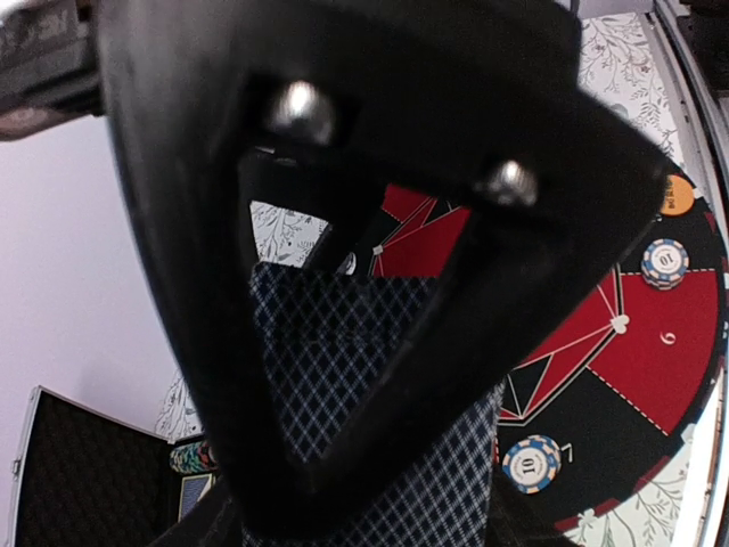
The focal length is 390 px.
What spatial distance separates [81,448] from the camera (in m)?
0.342

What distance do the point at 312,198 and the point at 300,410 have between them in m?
0.090

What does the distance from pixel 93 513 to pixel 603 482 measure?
0.512 m

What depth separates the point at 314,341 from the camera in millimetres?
72

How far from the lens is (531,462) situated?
23.7cm

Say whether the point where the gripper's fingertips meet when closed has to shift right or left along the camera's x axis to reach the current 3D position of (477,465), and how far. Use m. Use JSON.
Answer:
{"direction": "right", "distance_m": 0.022}

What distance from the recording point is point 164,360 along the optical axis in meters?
0.600

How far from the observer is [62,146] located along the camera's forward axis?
457mm

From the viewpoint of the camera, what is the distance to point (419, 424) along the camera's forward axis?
0.050 metres

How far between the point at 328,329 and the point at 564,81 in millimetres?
57

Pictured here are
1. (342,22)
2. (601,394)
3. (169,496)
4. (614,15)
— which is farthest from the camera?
(614,15)

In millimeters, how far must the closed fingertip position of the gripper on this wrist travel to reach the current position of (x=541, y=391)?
239

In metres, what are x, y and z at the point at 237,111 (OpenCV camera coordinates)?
(-0.011, -0.013, 0.030)

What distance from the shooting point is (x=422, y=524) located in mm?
64

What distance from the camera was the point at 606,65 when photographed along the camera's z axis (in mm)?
408

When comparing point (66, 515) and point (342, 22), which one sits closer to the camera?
point (342, 22)

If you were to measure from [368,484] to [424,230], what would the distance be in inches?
15.97

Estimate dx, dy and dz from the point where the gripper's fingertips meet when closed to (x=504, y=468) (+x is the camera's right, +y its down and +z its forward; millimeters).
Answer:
(103, 94, 152)

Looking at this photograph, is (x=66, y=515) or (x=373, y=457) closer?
(x=373, y=457)

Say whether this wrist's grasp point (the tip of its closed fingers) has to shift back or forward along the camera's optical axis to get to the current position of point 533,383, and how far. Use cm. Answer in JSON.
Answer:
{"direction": "forward", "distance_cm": 19.3}

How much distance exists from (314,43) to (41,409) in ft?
1.595

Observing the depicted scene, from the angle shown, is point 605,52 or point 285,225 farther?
point 285,225

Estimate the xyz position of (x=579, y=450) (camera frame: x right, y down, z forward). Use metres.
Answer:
(0.162, 0.135, 0.237)

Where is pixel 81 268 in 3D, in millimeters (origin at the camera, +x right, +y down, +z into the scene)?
(-432, -1, 493)

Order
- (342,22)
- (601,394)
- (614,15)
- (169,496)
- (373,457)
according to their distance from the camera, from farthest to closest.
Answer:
(614,15), (169,496), (601,394), (373,457), (342,22)

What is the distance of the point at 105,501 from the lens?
0.336 metres
